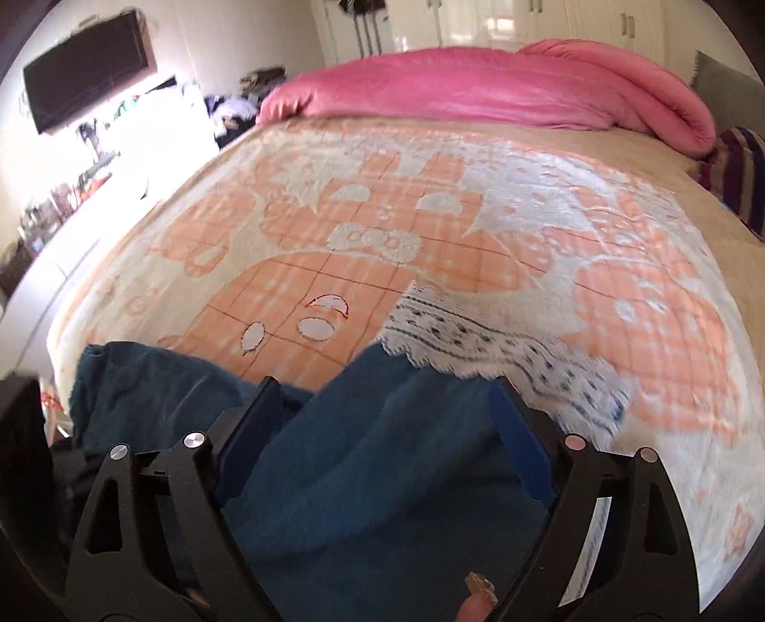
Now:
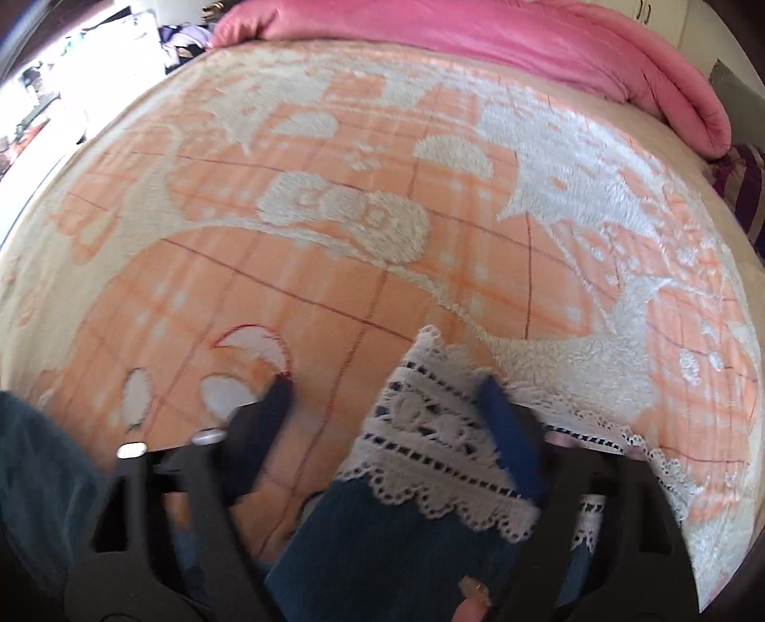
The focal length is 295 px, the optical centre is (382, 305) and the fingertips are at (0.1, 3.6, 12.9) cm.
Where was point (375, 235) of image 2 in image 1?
[392, 251]
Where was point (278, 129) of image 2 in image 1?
[333, 196]
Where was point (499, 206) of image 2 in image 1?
[464, 229]
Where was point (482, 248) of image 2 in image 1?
[450, 252]
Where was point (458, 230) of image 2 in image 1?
[437, 245]
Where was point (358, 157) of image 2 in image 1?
[383, 212]
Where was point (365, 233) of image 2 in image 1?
[386, 251]
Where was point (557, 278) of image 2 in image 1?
[498, 262]
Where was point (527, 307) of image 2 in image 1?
[476, 277]
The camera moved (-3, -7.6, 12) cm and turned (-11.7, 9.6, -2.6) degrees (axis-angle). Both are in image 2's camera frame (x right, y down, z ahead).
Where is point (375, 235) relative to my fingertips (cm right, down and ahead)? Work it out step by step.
Match in image 1: (392, 251)
Lens distortion: small
Without the rotation = (392, 251) rotated by (11.7, -9.6, 2.6) degrees = (345, 184)
Shift in y = 184 − 235 = -51 px
Pixels from centre = 184 − 305 = -121 px
Depth = (focal length × move down − pixels from centre × move ahead) ÷ shift = (295 × (-7.6) − (-121) × 12) ÷ (-51) = (-2242 − (-1452)) ÷ (-51) = -790 ÷ (-51) = 15.5 cm
Right of the camera = (x − centre x) × depth ÷ focal length = (375 − 382) × 15.5 ÷ 295 = -0.4 cm
Down from the camera = (y − centre y) × depth ÷ focal length = (235 − 305) × 15.5 ÷ 295 = -3.7 cm
From the fingertips = (right, down, depth) − fingertips = (-0.4, -3.7, 15.5) − (0.1, 3.6, 12.9) = (-0.5, -7.3, 2.6) cm
Between the fingers? no
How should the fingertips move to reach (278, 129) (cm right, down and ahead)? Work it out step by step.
Match in image 1: (333, 196)
Lens distortion: too large to triangulate
Depth by eye ≈ 20.9 cm
Right of the camera ≈ -9.0 cm
Down from the camera ≈ -15.2 cm
From the fingertips = (right, down, depth) − fingertips = (-9.0, -15.2, 20.9) − (0.1, 3.6, 12.9) = (-9.1, -18.8, 8.0) cm
Between the fingers? no
